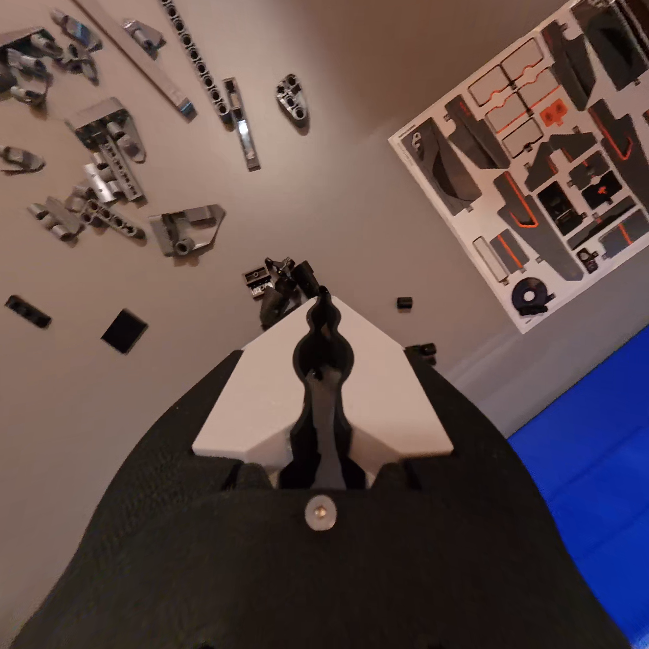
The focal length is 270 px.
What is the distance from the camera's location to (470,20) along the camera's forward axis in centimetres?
16.2

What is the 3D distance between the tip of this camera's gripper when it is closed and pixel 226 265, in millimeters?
68

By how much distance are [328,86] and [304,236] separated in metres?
0.09

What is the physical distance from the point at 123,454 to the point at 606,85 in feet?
1.25

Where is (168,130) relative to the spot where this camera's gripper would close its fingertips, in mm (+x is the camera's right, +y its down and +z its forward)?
(-94, -101, 10)

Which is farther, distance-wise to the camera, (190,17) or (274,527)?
(190,17)

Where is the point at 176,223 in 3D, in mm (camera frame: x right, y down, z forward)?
(-89, -61, 165)

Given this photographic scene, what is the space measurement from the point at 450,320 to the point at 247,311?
13.0 cm

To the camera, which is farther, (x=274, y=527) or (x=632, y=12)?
(x=632, y=12)

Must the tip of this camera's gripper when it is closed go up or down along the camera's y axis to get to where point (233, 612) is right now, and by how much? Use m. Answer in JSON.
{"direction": "down", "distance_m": 0.056}

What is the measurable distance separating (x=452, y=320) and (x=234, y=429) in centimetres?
15.4

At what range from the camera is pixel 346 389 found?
0.08 metres

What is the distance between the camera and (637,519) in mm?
102

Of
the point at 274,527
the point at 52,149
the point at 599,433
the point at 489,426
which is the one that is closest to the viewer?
the point at 274,527

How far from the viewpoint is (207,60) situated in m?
0.16

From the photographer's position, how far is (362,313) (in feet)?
0.57

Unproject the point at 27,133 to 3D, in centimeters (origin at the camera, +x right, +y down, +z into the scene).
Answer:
(-17.4, -11.3, 16.0)

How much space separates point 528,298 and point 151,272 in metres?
0.24

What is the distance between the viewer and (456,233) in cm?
17.2

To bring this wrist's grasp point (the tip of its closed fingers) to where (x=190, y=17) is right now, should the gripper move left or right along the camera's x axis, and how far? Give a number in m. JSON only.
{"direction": "left", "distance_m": 0.078}

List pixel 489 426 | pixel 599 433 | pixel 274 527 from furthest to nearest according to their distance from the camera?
pixel 599 433
pixel 489 426
pixel 274 527

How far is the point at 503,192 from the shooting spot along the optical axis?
170 millimetres

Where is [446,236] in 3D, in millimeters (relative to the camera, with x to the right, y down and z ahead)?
(77, -56, 172)

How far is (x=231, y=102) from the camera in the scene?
0.518 feet

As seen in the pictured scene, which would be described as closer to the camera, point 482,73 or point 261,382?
point 261,382

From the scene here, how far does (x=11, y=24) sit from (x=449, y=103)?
0.840 ft

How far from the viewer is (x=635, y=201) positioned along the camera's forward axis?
172mm
